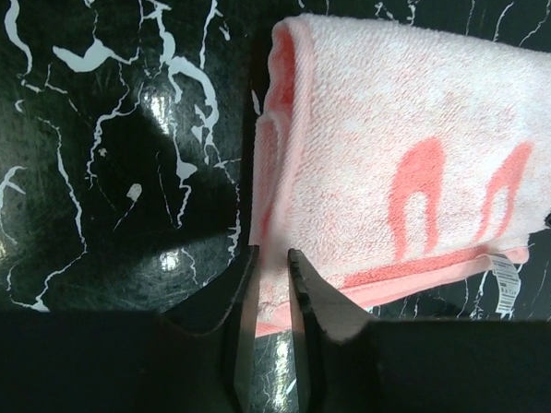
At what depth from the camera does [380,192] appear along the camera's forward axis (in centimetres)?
16.4

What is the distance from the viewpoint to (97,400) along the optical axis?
0.029m

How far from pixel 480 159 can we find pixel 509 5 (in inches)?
3.43

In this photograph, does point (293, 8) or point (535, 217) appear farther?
point (535, 217)

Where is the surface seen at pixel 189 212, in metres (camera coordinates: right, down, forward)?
(-0.036, 0.003, 0.150)

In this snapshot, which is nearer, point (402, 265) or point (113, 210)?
point (113, 210)

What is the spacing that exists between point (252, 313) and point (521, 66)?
0.190 m

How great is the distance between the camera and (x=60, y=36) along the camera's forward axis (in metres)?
0.111

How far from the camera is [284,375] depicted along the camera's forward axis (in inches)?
8.40

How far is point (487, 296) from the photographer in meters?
0.300

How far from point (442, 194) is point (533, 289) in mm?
236

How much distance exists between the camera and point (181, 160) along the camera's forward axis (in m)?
0.141

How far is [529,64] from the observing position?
189 mm

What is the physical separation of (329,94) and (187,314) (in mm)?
95

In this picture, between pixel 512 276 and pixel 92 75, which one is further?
pixel 512 276

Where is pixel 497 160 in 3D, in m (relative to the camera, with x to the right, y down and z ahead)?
(0.124, -0.026, 0.199)

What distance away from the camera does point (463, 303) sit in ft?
0.935
